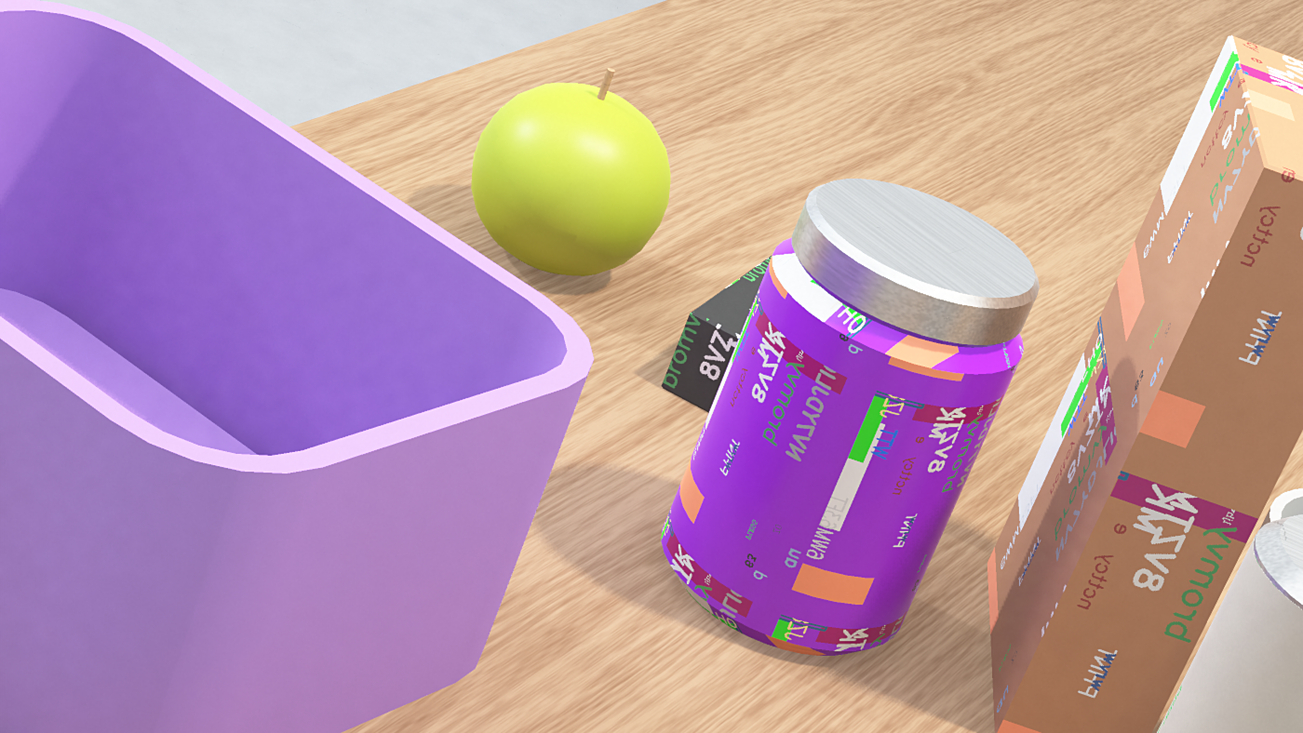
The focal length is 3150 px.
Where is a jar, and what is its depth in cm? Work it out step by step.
Pixel: (849, 418)
Edge pixels: (750, 636), (943, 201)
Apparent size = √((943 - 750)² + (636 - 201)²) = 476 px
Actual size ≈ 12.7 cm
Distance = focal length · actual size / apparent size = 3150 · 12.7 / 476 = 84.0 cm
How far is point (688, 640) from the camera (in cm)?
83.2
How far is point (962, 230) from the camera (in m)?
0.83
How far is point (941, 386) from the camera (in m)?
0.80
